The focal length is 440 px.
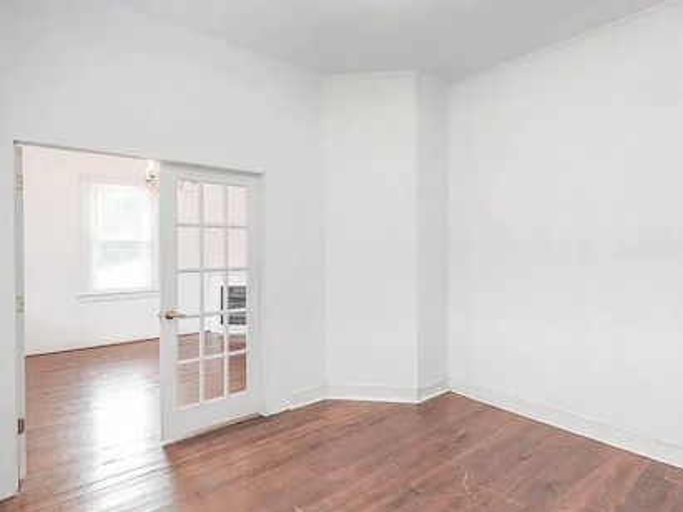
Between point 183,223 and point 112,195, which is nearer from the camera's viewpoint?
point 183,223

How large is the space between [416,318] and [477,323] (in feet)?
1.99

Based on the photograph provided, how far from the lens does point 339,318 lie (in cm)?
407

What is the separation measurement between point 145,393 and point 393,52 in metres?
3.76

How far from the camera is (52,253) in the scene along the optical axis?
5.53 metres

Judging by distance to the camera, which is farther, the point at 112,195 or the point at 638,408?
the point at 112,195

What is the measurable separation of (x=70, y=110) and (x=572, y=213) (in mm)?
3577

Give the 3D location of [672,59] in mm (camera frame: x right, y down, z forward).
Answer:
(2079, -1260, 3064)

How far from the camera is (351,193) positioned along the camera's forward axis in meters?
4.05

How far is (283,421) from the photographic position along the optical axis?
138 inches

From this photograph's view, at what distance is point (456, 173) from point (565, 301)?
1466 millimetres

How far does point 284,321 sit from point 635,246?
8.48 feet

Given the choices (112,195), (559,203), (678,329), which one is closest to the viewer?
(678,329)

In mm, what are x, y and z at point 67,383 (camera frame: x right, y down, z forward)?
(-2829, 1307, 4270)

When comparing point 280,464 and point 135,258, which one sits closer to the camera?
point 280,464

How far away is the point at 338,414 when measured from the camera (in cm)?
367

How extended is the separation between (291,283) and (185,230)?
3.36 feet

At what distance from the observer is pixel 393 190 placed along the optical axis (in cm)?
401

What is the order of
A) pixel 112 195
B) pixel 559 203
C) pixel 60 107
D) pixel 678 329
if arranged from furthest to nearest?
pixel 112 195 > pixel 559 203 > pixel 678 329 > pixel 60 107

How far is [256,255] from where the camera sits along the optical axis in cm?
356

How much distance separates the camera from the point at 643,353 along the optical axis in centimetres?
323

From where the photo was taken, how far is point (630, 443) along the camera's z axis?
3271 mm

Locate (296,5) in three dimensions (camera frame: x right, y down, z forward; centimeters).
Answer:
(-31, -163, 284)
